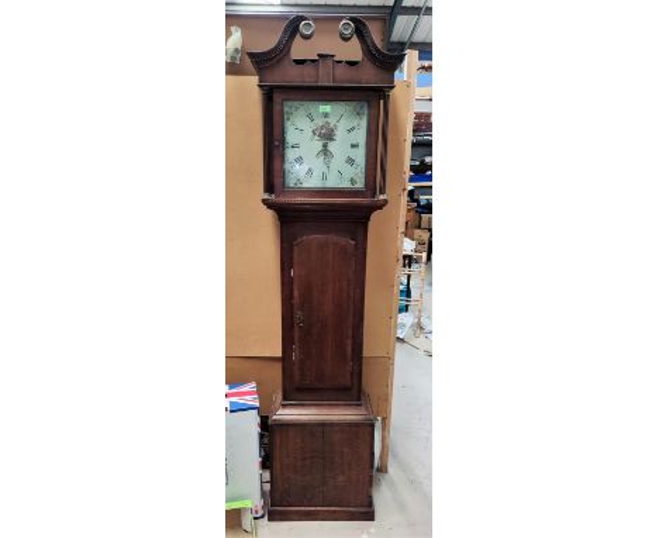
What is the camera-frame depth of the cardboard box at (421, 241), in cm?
573.0
